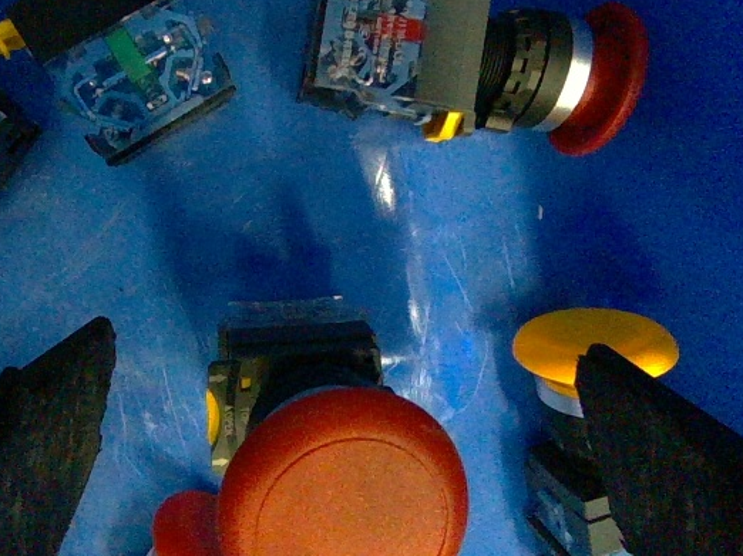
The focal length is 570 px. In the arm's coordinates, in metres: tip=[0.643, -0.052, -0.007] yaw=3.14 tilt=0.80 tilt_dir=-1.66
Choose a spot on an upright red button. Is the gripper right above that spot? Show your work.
Upright red button: pixel (342, 478)
Spot straight below the gripper: (330, 347)
Offset right in the image ≈ -0.004 m
Offset up in the image ≈ -0.020 m
Image right, in the arm's axes = (cos(yaw), sin(yaw)) = (cos(3.14), sin(3.14)) = (-1.000, 0.002)
Image up, in the arm's axes = (-sin(yaw), cos(yaw)) = (-0.002, -1.000)
Move = offset right × image right + offset up × image up = -0.004 × (-1.000, 0.002) + (-0.020) × (-0.002, -1.000) = (0.004, 0.020) m
Target = tip + move = (0.643, -0.052) + (0.004, 0.020) = (0.647, -0.032) m
Distance to move = √(0.004² + 0.020²) = 0.02040 m
Lined up (within 0.02 m)? 0.02040 ≥ 0.02, so no
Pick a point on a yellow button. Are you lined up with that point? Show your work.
Yellow button: pixel (561, 336)
Spot straight below the gripper: (330, 347)
Offset right in the image ≈ 0.065 m
Offset up in the image ≈ 0.005 m
Image right, in the arm's axes = (cos(yaw), sin(yaw)) = (cos(3.14), sin(3.14)) = (-1.000, 0.002)
Image up, in the arm's axes = (-sin(yaw), cos(yaw)) = (-0.002, -1.000)
Move = offset right × image right + offset up × image up = 0.065 × (-1.000, 0.002) + 0.005 × (-0.002, -1.000) = (-0.065, -0.005) m
Target = tip + move = (0.643, -0.052) + (-0.065, -0.005) = (0.578, -0.057) m
Distance to move = √((-0.065)² + (-0.005)²) = 0.065 m
Lined up (within 0.02 m)? 0.065 ≥ 0.02, so no
